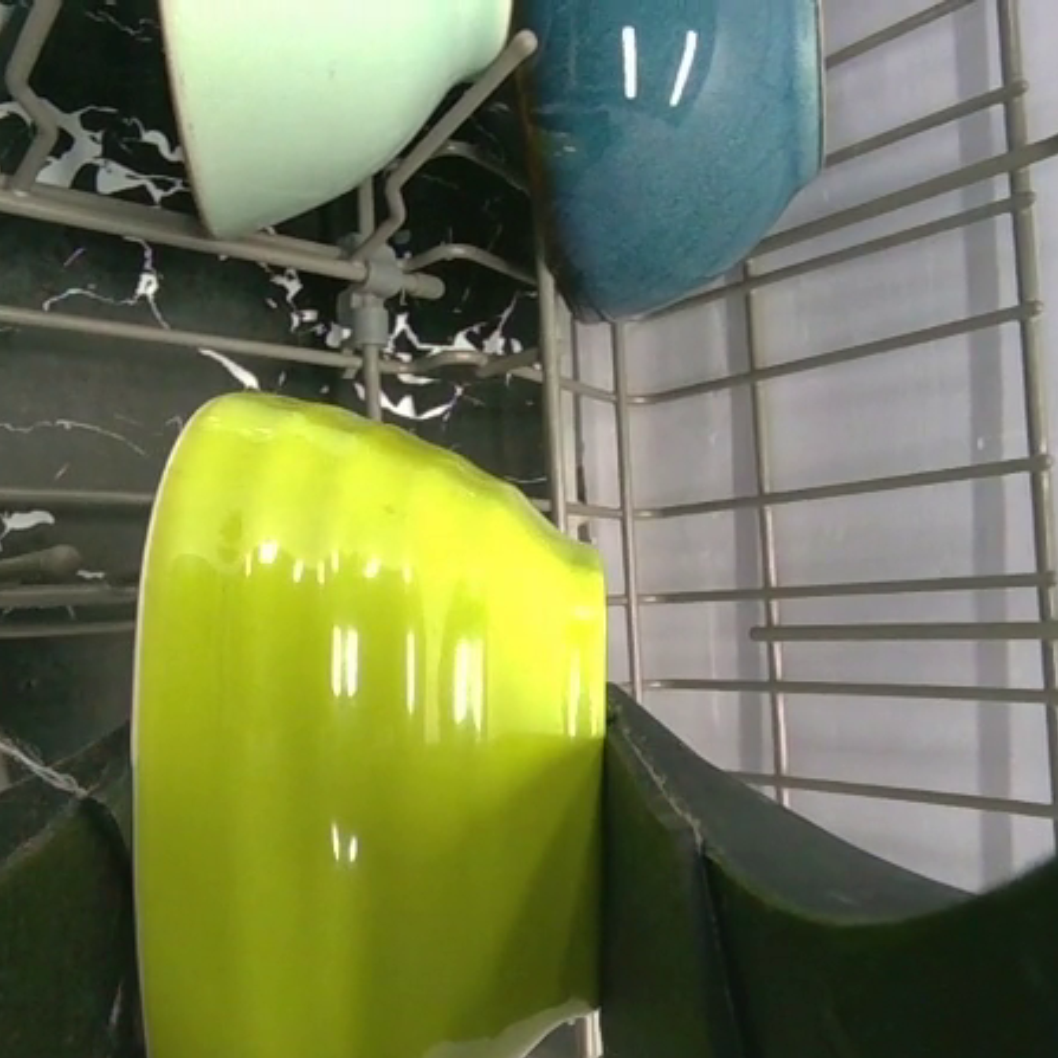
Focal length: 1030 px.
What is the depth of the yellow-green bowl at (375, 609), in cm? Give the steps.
Physical size ≈ 5.0 cm
Edges: (136, 764), (597, 764)
Size in pixels = 597 - 136 = 461 px
Distance from the camera = focal length · physical size / size in pixels = 1030 · 5.0 / 461 = 11.2 cm
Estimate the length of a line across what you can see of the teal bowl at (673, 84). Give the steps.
Physical size ≈ 7.6 cm
Edges: (530, 160), (821, 152)
Size in pixels = √((821 - 530)² + (160 - 152)²) = 291 px
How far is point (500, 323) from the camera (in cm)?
33.6
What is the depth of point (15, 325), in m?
0.23
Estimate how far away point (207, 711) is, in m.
0.10
